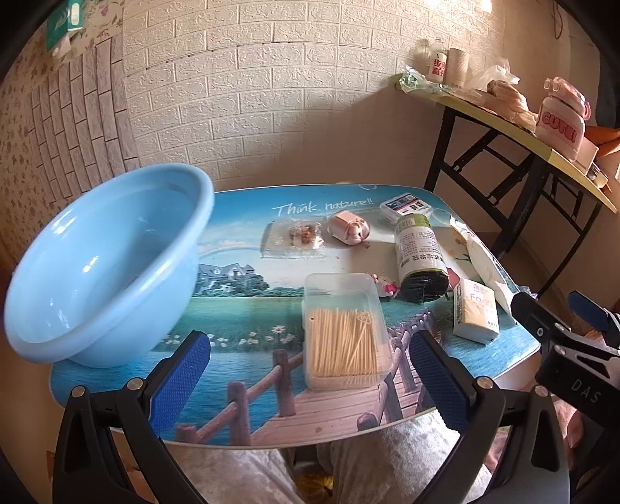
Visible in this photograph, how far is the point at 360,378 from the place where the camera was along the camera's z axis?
15.4 centimetres

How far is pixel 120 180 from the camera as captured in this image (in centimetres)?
22.1

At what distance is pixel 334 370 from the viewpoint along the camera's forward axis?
0.155 m

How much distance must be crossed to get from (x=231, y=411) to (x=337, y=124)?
2.615 feet

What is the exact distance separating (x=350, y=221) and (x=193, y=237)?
0.182 metres

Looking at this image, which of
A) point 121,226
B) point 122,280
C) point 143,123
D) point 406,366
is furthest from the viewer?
point 143,123

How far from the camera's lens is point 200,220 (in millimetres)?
144

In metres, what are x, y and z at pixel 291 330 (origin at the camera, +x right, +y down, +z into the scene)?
(-0.015, 0.057, 0.196)

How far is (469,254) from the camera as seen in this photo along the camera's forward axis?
0.278 metres

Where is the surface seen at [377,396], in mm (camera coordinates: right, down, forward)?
(51, 100, 155)

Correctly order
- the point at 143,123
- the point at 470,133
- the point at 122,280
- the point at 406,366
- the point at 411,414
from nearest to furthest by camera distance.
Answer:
the point at 411,414 < the point at 406,366 < the point at 122,280 < the point at 143,123 < the point at 470,133

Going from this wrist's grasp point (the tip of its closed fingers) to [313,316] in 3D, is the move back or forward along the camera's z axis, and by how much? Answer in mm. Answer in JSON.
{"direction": "forward", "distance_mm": 60}

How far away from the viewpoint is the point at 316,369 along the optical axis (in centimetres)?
15.6

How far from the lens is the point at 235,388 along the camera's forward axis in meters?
0.156

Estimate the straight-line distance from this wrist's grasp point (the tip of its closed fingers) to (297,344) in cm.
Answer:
6.5

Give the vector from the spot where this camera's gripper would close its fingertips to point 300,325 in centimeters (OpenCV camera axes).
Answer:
(-0.8, 1.9, 7.0)

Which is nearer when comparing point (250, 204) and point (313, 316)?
point (313, 316)

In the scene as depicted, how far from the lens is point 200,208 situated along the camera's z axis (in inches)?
5.95

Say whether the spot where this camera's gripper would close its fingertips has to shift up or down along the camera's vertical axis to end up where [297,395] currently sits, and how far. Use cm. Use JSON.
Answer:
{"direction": "down", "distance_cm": 6.2}

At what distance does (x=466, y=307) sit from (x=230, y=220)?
0.993 feet

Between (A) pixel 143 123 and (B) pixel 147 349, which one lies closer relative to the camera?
(B) pixel 147 349

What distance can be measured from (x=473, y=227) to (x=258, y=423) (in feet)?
4.629

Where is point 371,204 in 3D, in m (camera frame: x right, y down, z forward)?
(0.097, -0.091, 0.356)

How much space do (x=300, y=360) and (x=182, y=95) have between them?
0.795 meters

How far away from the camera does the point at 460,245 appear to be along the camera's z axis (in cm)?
29.5
